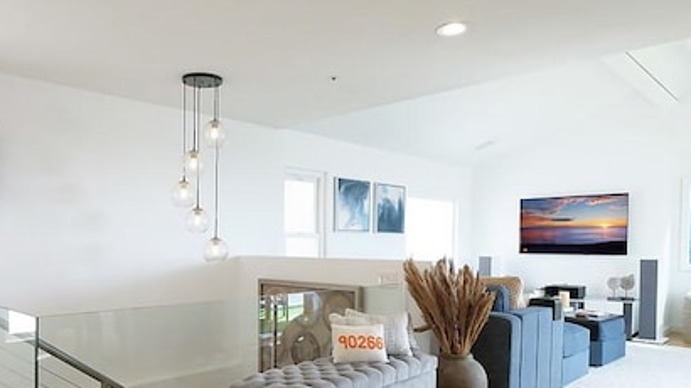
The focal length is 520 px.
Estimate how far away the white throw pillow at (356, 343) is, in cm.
325.6
